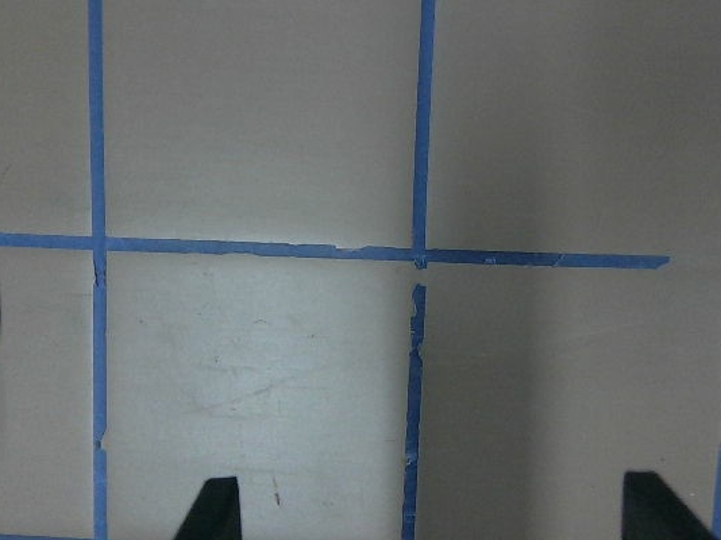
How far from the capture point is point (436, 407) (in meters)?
0.482

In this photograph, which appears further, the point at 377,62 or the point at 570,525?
the point at 570,525

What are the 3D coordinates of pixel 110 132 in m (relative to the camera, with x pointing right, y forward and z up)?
(-0.185, 0.467, 0.102)

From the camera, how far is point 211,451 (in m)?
0.492

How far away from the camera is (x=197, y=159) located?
1.533 ft

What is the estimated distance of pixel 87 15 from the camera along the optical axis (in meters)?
0.458

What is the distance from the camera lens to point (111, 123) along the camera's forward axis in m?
0.467

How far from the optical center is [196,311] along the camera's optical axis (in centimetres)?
48.0

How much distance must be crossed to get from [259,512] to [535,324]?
0.260 m

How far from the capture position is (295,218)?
1.540 ft

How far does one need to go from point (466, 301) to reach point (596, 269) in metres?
0.100

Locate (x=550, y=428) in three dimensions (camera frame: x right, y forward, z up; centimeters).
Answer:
(14.6, 48.1, -12.2)

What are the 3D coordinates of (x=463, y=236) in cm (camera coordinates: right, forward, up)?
(7.7, 46.7, 2.5)

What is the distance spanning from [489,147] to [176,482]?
353mm

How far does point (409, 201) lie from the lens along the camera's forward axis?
46.5cm

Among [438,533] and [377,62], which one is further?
[438,533]

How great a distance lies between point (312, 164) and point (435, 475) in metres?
0.258

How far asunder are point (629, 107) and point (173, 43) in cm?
33.7

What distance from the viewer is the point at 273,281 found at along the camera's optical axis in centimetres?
47.5

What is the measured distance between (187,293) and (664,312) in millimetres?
362
